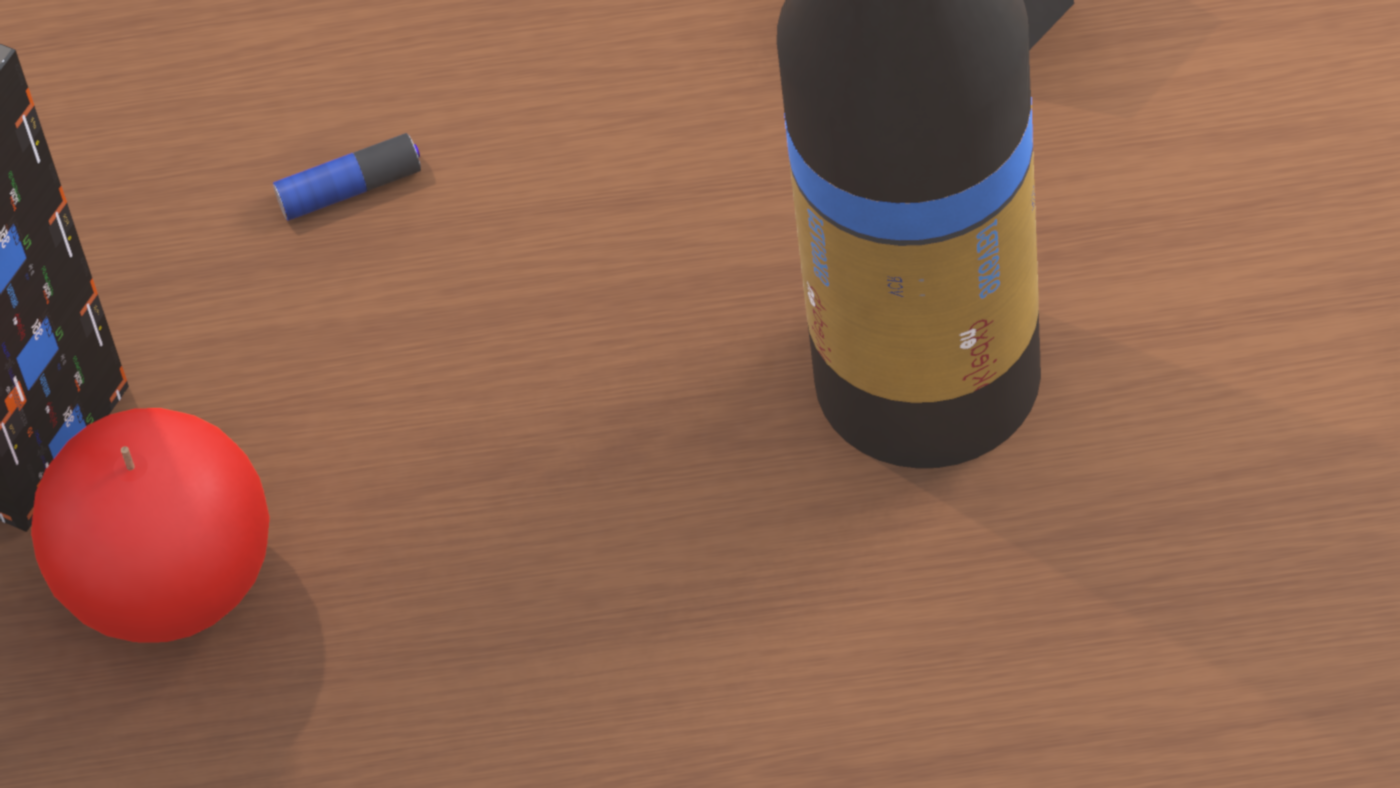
Query: Estimate depth: the battery located at x=347, y=176. A rough figure will do. Write numbers in words.
Result: One hundred fifty-nine centimetres.
Query: Estimate depth: pixel x=903, y=441. A rough figure will do. Write numbers in words.
Result: One hundred fifty-one centimetres.
Query: What is the depth value of pixel x=112, y=580? A rough figure will do. Write numbers in words.
Result: One hundred forty-six centimetres.
Query: I want to know how far pixel x=728, y=154 is from the camera. A rough figure will do. Write numbers in words.
Result: One hundred sixty centimetres.
Query: So how far away from us is pixel x=345, y=27 in this picture? A rough figure will do. Write numbers in words.
Result: One hundred sixty-four centimetres.
Query: depth of pixel x=27, y=282
A rough figure will do. Write numbers in words.
Result: One hundred forty-seven centimetres.
Query: For this image, determine the depth of pixel x=1235, y=358. A rough figure will do. Write numbers in words.
Result: One hundred fifty-three centimetres.
